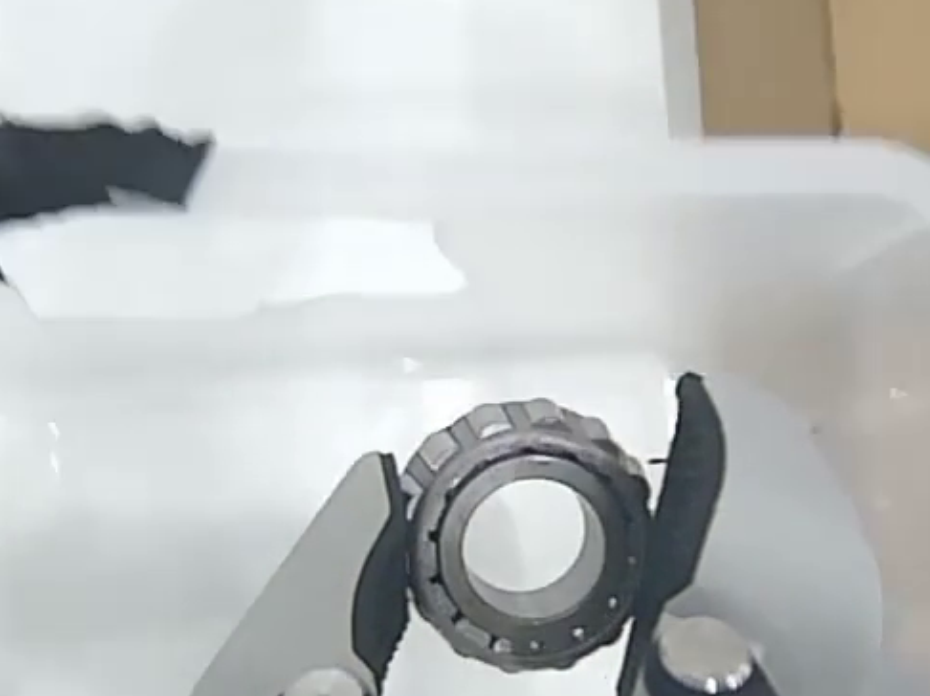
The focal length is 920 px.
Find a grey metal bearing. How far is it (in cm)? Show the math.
Position in the image: (492, 450)
Edge pixels: (521, 402), (536, 668)
Apparent span = √((536 − 521)² + (668 − 402)²) = 266 px
Real span ≈ 3.6 cm
Distance = focal length × real span ÷ apparent span = 920 × 3.6 ÷ 266 = 12.5 cm
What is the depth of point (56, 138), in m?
0.113
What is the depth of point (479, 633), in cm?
12.6
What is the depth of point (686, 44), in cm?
23.1
